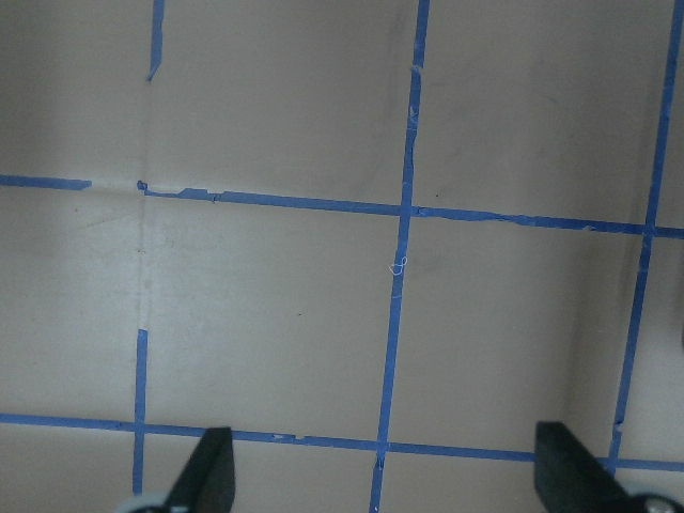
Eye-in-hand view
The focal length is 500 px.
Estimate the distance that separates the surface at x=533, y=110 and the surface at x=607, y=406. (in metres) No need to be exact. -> 0.30 metres
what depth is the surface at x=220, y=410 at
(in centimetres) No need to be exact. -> 50 centimetres
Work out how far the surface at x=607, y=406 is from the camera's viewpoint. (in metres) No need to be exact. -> 0.50 metres
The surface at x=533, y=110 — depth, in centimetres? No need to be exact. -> 47 centimetres
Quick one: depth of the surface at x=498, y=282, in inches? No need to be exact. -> 19 inches
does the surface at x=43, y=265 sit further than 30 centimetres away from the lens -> Yes
